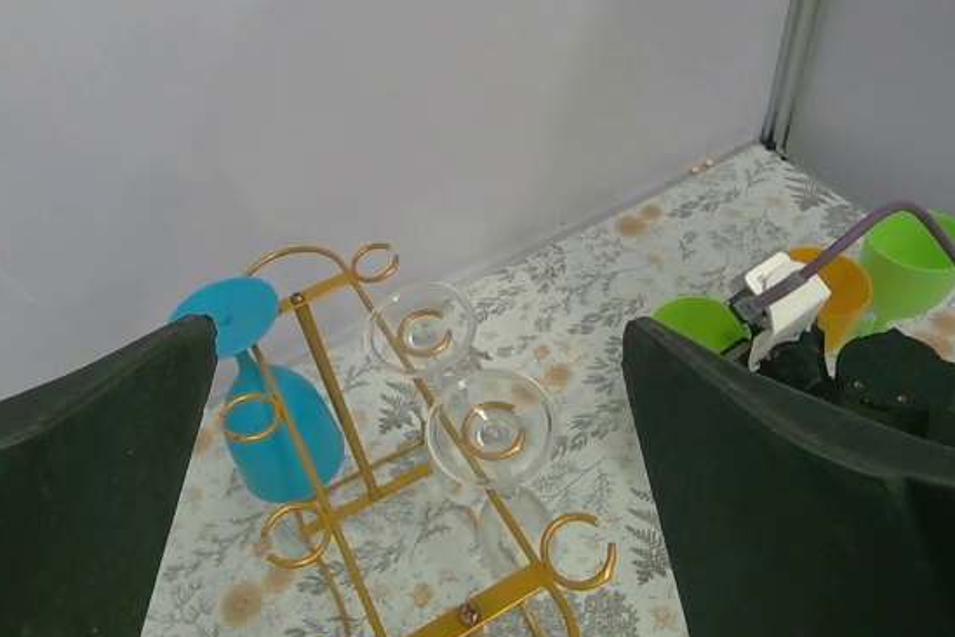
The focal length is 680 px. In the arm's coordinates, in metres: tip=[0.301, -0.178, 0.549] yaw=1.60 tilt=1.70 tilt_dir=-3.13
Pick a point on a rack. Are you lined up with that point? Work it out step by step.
Rack: pixel (475, 620)
Spot straight below the gripper: below the image
Error right in the image ≈ -0.004 m
Error up in the image ≈ 0.007 m
Image right, in the arm's axes = (cos(yaw), sin(yaw)) = (cos(1.60), sin(1.60)) = (-0.029, 1.000)
Image up, in the arm's axes = (-sin(yaw), cos(yaw)) = (-1.000, -0.029)
Move = error right * image right + error up * image up = -0.004 * (-0.029, 1.000) + 0.007 * (-1.000, -0.029) = (-0.007, -0.004) m
New position = tip + move = (0.301, -0.178) + (-0.007, -0.004) = (0.294, -0.182) m
Distance to move = sqrt((-0.007)^2 + (-0.004)^2) = 0.008 m
Lined up (within 0.02 m)? 0.008 < 0.02, so yes
